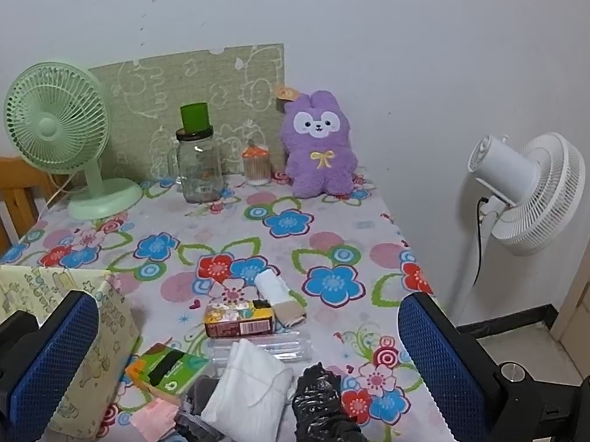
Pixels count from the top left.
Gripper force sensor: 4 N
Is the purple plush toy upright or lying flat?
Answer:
The purple plush toy is upright, leaning against the wall.
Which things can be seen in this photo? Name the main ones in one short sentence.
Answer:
There are two fans, a glass jar, a purple plush toy, a patterned box, and some small packets and crumpled bags on a flowered tablecloth.
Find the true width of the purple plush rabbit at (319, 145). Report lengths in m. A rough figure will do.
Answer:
0.13 m
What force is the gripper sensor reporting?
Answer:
4 N
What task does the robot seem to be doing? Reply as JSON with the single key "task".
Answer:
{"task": "picking up or sorting the small items at the near end of the table"}
